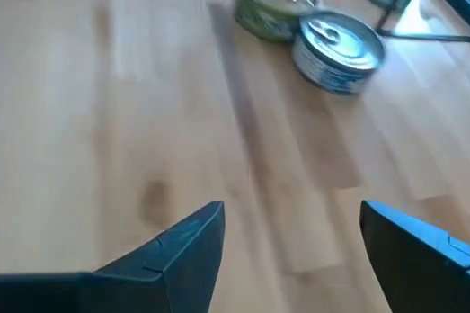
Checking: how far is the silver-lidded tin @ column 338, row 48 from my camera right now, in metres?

approximately 0.265m

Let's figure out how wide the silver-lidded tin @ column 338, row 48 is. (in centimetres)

approximately 7.4cm

